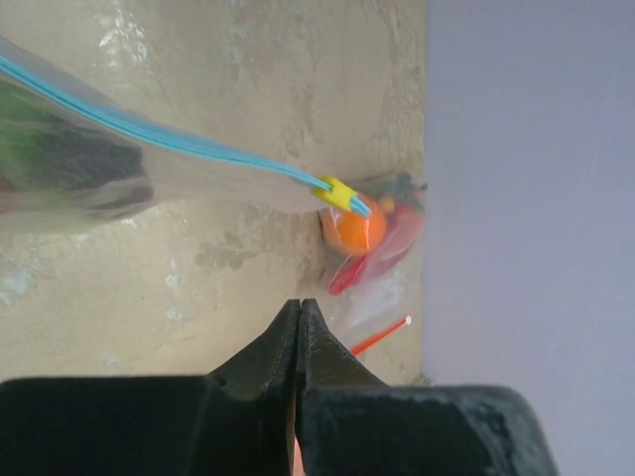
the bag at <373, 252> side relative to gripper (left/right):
Right.
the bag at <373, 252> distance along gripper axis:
250 millimetres.
